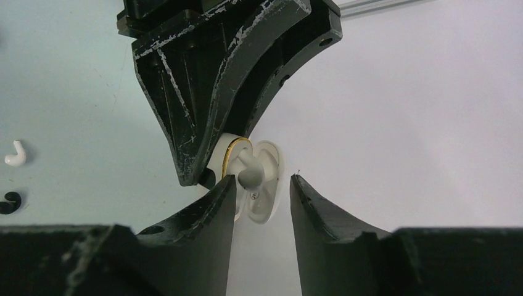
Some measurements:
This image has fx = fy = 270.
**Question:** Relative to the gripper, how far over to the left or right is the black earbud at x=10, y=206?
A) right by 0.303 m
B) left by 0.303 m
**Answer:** B

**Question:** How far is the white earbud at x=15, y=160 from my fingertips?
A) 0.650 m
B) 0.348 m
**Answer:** B

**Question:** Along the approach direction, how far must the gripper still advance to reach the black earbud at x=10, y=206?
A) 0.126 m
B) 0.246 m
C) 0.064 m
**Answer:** C

